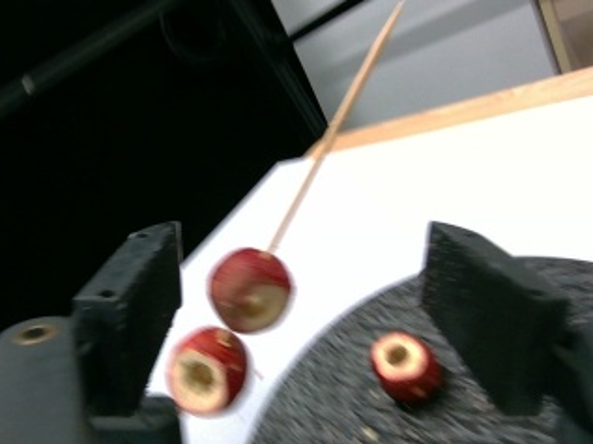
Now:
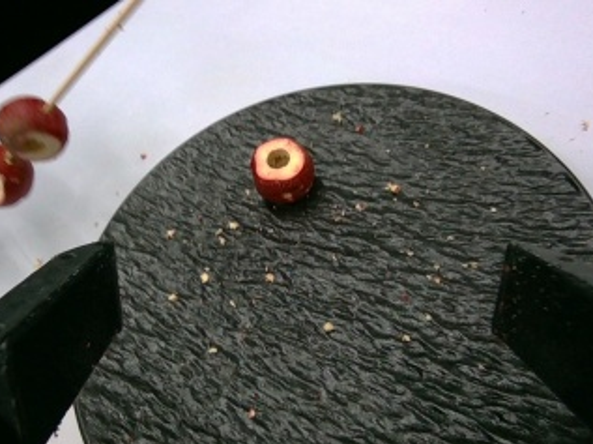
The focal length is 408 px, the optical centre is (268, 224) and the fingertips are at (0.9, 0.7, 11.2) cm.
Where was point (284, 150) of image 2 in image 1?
[401, 345]
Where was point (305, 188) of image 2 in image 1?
[435, 381]
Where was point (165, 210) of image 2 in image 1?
[296, 429]
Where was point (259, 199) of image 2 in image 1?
[388, 400]
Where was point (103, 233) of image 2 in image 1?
out of view
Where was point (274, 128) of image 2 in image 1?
[383, 324]
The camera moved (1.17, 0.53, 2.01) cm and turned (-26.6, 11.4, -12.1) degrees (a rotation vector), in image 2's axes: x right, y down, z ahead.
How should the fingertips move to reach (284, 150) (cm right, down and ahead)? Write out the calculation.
Same point in image 1: (401, 345)
Lens distortion: small
With the camera's turn undone = (401, 345) rotated by (26.6, -11.4, 12.1) degrees = (305, 166)
Disparity in x = 305 - 284 = 21 px
Pixels from centre = 305 - 268 = 37 px
Depth = (focal length * move right - pixels from centre * move ahead) / disparity = (408 * 1.17 - 37 * 2.01) / 21 = (477.36 - 74.37) / 21 = 402.99 / 21 = 19.2 cm
Right of the camera = (x - centre x) * depth / focal length = (284 - 268) * 19.2 / 408 = 0.8 cm
Down from the camera = (y - centre y) * depth / focal length = (150 - 224) * 19.2 / 408 = -3.5 cm
From the fingertips = (right, down, depth) - fingertips = (0.8, -3.5, 19.2) - (0.9, 0.7, 11.2) = (-0.1, -4.2, 8.0) cm
Between the fingers? no
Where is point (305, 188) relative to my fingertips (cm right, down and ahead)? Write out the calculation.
Same point in image 1: (435, 381)
Lens distortion: small
With the camera's turn undone = (435, 381) rotated by (26.6, -11.4, 12.1) degrees = (324, 202)
Disparity in x = 324 - 305 = 19 px
Pixels from centre = 324 - 268 = 56 px
Depth = (focal length * move right - pixels from centre * move ahead) / disparity = (408 * 1.17 - 56 * 2.01) / 19 = (477.36 - 112.56) / 19 = 364.8 / 19 = 19.2 cm
Right of the camera = (x - centre x) * depth / focal length = (305 - 268) * 19.2 / 408 = 1.7 cm
Down from the camera = (y - centre y) * depth / focal length = (188 - 224) * 19.2 / 408 = -1.7 cm
From the fingertips = (right, down, depth) - fingertips = (1.7, -1.7, 19.2) - (0.9, 0.7, 11.2) = (0.8, -2.4, 8.0) cm
Between the fingers? no
